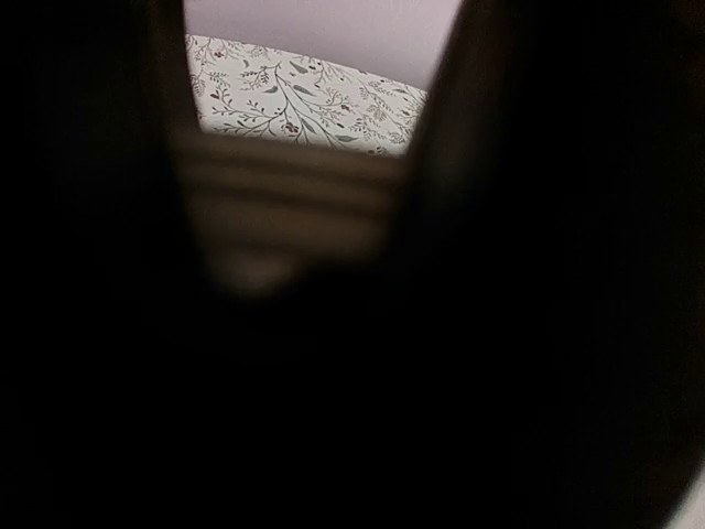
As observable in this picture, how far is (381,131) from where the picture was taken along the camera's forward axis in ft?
1.48

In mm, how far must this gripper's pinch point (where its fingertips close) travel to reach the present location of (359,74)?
542

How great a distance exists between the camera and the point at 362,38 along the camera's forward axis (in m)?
0.56

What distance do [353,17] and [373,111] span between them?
211 millimetres

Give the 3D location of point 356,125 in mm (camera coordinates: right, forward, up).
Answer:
(2, 434, 166)

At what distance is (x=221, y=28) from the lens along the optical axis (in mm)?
469

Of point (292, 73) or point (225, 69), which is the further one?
point (292, 73)

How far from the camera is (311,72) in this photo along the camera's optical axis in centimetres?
45.6

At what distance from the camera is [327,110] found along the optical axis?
16.66 inches

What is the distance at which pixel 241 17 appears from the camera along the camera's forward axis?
46.7 centimetres

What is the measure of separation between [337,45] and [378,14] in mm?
88

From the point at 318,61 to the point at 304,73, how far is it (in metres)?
0.05

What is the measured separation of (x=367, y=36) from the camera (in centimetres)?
56.2

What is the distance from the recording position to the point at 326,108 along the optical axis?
423 mm

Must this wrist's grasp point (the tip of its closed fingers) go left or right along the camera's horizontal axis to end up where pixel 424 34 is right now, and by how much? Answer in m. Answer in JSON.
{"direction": "right", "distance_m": 0.124}

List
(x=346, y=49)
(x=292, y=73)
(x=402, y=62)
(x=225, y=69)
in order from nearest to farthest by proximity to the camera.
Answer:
(x=225, y=69)
(x=292, y=73)
(x=346, y=49)
(x=402, y=62)

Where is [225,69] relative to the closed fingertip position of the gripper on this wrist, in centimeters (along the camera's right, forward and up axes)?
(-15.2, 28.7, 27.6)

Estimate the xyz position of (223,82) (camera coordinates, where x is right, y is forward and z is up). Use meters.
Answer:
(-0.146, 0.368, 0.201)

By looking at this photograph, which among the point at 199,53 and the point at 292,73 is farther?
the point at 292,73

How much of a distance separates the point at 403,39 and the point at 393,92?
0.469 feet

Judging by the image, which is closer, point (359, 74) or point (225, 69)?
point (225, 69)

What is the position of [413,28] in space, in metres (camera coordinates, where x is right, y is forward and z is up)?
(0.103, 0.564, 0.409)

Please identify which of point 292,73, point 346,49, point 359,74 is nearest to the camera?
point 292,73

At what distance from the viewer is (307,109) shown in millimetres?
405

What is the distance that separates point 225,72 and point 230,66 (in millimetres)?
15

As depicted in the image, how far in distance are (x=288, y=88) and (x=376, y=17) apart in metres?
0.26
